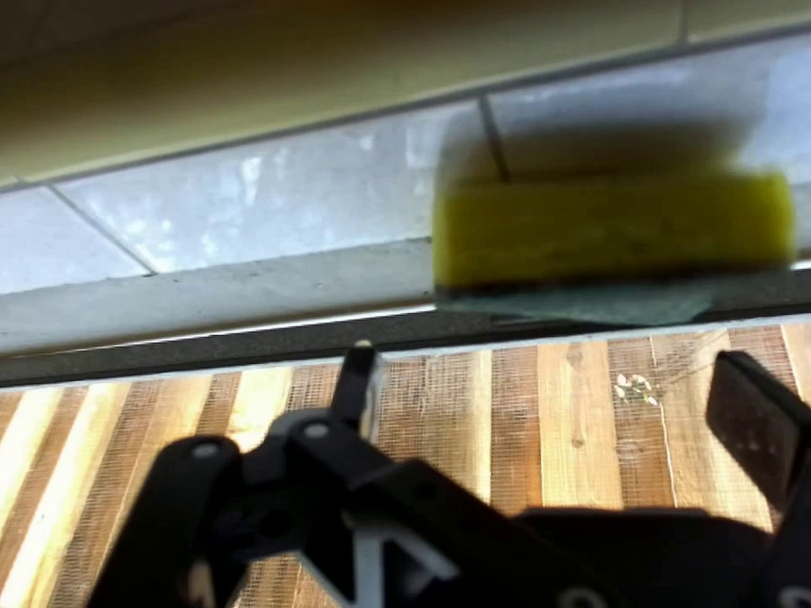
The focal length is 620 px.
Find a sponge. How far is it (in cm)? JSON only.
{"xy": [611, 250], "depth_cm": 13.5}
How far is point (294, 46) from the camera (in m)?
0.12
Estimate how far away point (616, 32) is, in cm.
10.9
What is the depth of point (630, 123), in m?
0.12
